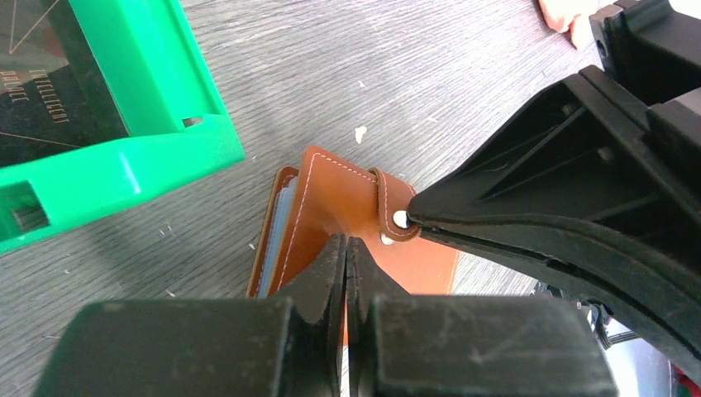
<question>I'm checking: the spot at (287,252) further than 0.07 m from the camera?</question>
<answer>yes</answer>
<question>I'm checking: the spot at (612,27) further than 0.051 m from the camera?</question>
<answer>yes</answer>
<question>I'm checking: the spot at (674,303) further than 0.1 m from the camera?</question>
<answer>no</answer>
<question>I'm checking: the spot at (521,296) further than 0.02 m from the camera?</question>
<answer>yes</answer>
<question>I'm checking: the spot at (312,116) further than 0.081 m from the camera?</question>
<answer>yes</answer>
